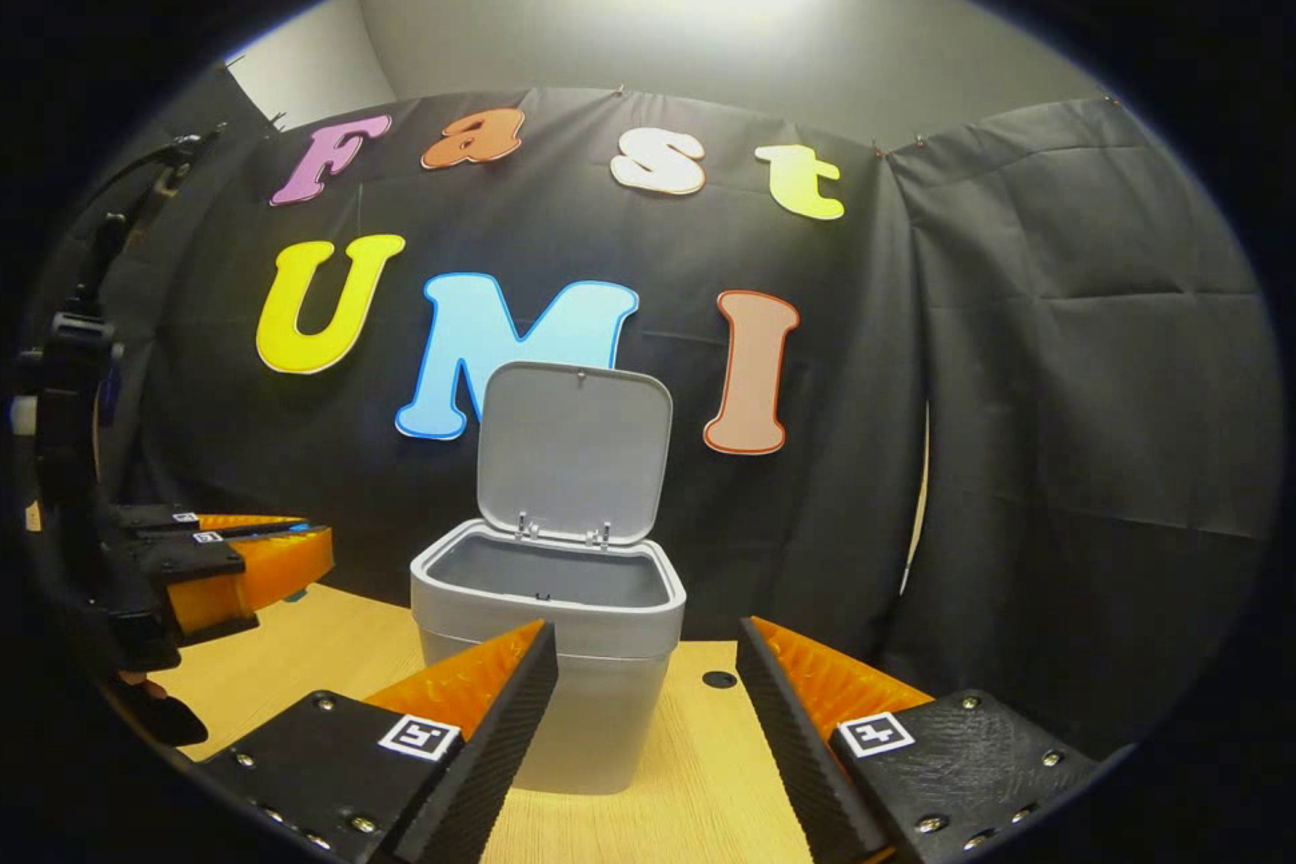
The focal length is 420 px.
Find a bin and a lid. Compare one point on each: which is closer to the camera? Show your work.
Bin: at (610, 633), depth ≈ 24.8 cm
Lid: at (573, 449), depth ≈ 43.6 cm
Compare the depths: 24.8 < 43.6
Closer: bin
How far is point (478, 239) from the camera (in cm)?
60.5
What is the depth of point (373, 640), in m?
0.47
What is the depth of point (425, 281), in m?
0.59
